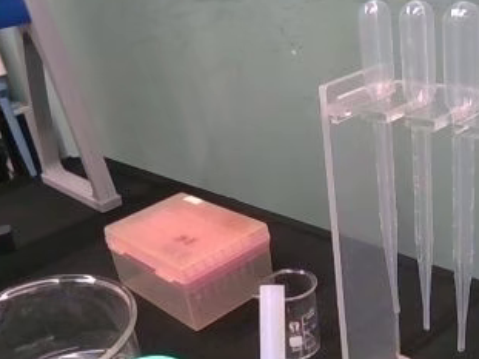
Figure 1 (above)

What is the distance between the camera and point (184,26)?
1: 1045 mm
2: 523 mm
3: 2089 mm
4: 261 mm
1
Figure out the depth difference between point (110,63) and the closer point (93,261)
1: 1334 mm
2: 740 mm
2
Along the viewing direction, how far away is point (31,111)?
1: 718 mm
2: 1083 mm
1
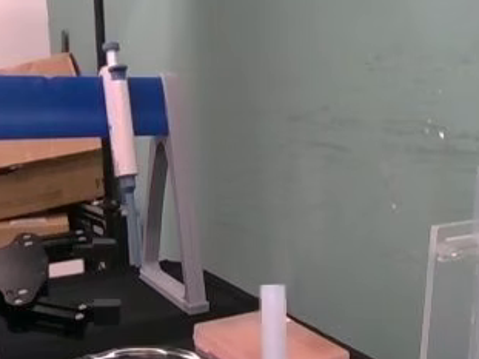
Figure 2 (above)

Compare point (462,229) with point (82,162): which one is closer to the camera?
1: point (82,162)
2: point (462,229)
2
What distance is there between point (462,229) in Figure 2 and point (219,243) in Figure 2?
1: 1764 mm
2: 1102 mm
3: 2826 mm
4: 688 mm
2
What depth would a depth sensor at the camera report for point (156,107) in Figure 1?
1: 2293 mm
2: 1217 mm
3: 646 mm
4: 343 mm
2
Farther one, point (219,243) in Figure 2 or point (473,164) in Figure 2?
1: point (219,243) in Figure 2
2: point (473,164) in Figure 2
1
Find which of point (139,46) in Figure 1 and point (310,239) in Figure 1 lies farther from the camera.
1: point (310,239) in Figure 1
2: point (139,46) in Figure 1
2
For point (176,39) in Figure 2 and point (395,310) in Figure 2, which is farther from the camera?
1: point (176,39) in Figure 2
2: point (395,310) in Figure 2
1
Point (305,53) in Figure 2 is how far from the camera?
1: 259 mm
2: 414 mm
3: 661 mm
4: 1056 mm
4
